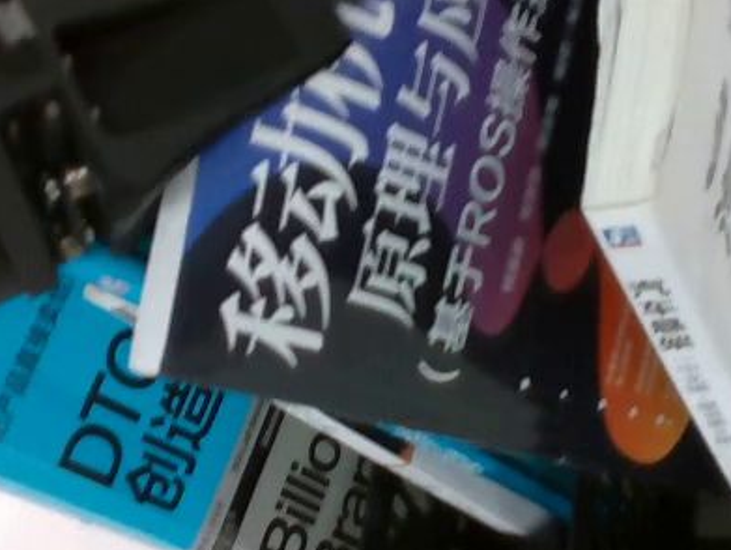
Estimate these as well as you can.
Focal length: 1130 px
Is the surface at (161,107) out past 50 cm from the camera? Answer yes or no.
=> no
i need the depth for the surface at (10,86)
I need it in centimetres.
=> 21.4 cm
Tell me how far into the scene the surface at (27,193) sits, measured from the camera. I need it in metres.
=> 0.225 m
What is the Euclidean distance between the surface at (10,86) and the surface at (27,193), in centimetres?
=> 2.2 cm
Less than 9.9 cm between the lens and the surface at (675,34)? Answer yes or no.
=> no
